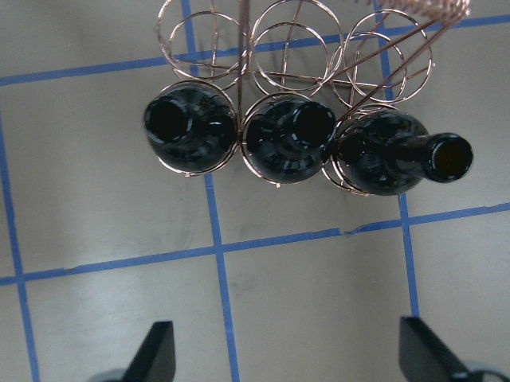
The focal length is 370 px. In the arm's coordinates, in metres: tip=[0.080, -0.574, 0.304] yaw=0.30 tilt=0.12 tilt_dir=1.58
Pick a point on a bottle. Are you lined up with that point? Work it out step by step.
Bottle: at (385, 151)
Going straight down, the gripper lands at: (259, 243)
Offset right in the picture ≈ 0.089 m
Offset up in the picture ≈ 0.090 m
Picture right, in the arm's axes = (cos(yaw), sin(yaw)) = (cos(0.30), sin(0.30)) = (0.955, 0.296)
Picture up, in the arm's axes = (-sin(yaw), cos(yaw)) = (-0.296, 0.955)
Move = offset right × picture right + offset up × picture up = 0.089 × (0.955, 0.296) + 0.090 × (-0.296, 0.955) = (0.058, 0.112) m
Goal = tip + move = (0.080, -0.574) + (0.058, 0.112) = (0.138, -0.462) m
Distance to move = √(0.058² + 0.112²) = 0.126 m
Lined up (within 0.02 m)? 0.126 ≥ 0.02, so no
